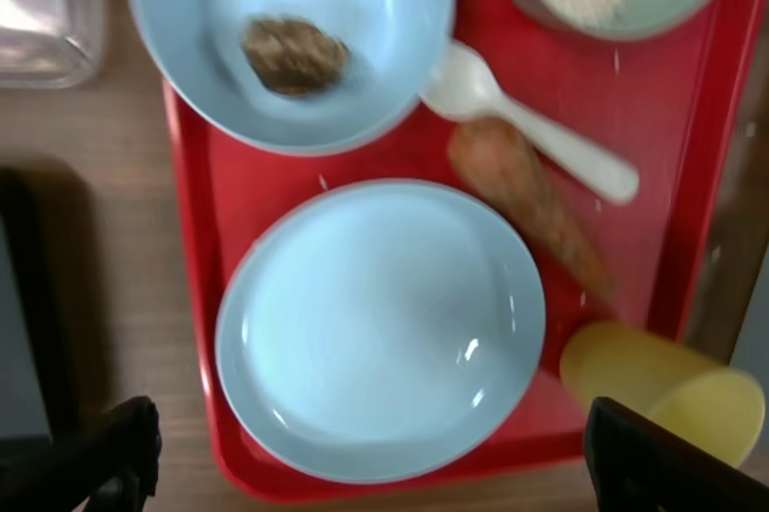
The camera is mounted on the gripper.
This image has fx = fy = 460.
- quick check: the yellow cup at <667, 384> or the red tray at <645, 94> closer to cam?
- the yellow cup
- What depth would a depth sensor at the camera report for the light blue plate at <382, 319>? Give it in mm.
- approximately 270 mm
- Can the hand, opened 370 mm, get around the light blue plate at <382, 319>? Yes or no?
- yes
